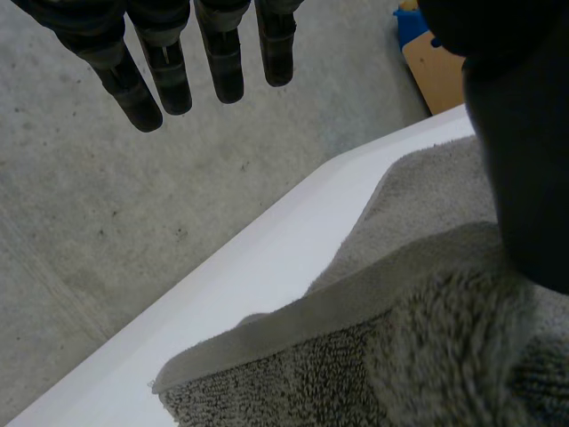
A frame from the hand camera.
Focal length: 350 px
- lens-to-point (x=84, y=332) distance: 21.7 inches
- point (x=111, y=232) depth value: 23.5 inches
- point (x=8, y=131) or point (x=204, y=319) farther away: point (x=8, y=131)
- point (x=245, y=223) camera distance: 29.6 inches
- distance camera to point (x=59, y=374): 20.6 inches
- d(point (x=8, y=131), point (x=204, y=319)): 17.0 inches
